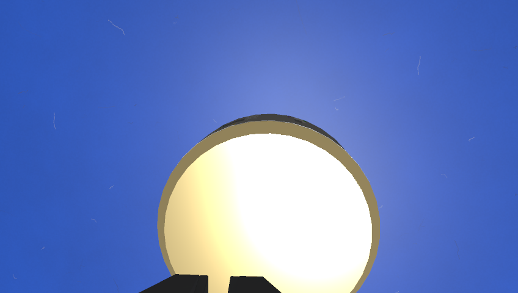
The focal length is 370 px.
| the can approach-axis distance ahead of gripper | 3.7cm |
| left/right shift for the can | 1.5cm to the right |
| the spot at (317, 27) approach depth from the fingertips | 6.9cm |
